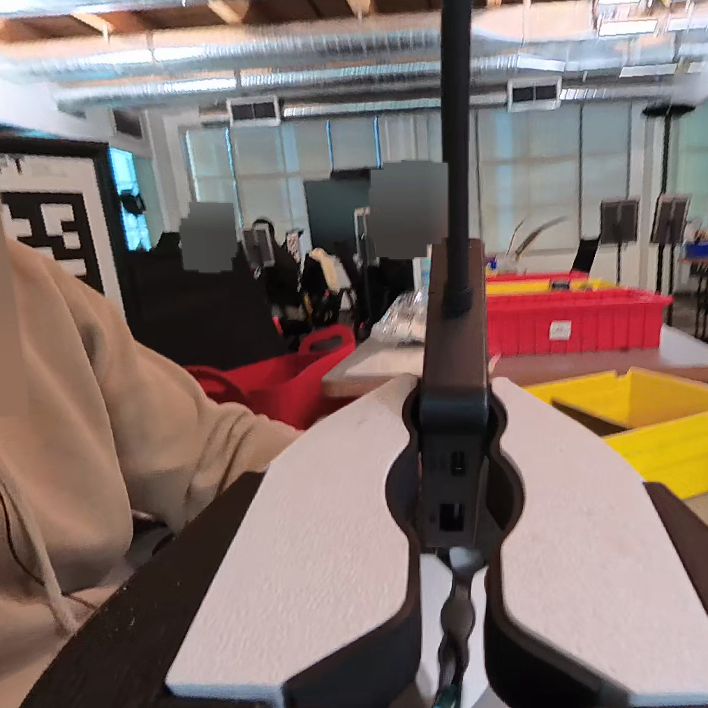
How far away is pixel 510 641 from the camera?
0.064 m

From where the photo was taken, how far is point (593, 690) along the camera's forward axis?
56 mm

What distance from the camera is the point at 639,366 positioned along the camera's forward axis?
0.922 meters

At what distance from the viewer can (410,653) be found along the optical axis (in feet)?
0.233

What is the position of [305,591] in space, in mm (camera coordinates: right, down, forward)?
(-6, 32, 73)

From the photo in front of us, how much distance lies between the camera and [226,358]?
1.434 metres

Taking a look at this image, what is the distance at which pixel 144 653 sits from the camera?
6.8 cm

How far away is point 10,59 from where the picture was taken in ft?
19.569

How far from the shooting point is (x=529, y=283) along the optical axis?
1.598 meters

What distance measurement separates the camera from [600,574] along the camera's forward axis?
69 mm
